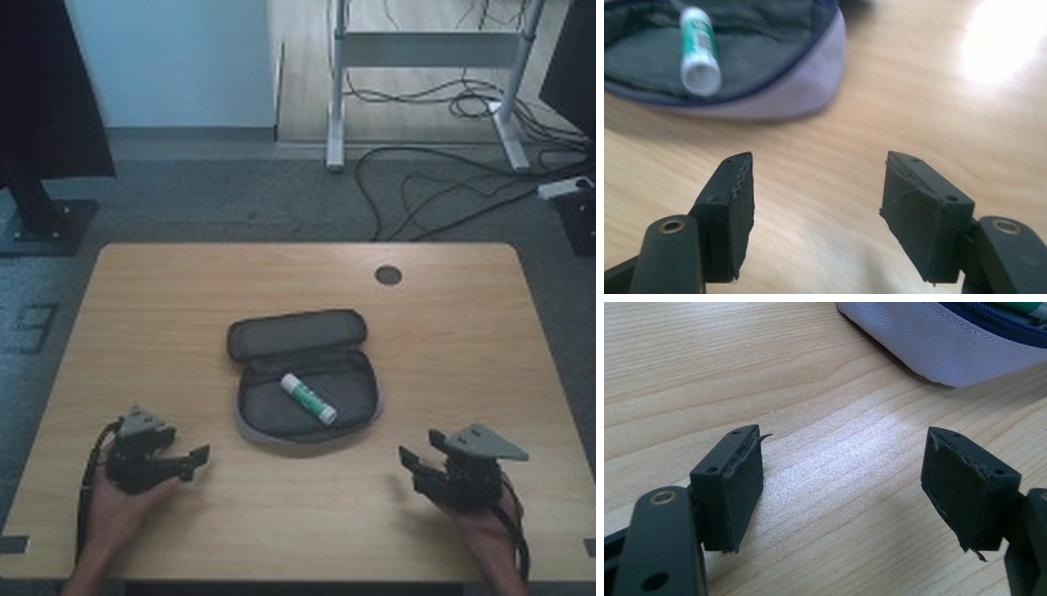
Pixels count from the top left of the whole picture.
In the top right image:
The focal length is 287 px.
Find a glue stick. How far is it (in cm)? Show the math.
Position in the image: (698, 50)
Edges: (682, 51), (716, 51)
Size in the image = 716 - 682 = 34 px
True size ≈ 2.3 cm
Distance = focal length · true size / size in the image = 287 · 2.3 / 34 = 19.4 cm
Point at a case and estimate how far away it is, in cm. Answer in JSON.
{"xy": [793, 92], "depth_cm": 17.1}
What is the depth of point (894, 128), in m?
0.18
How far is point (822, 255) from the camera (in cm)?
13.0
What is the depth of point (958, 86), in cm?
19.5
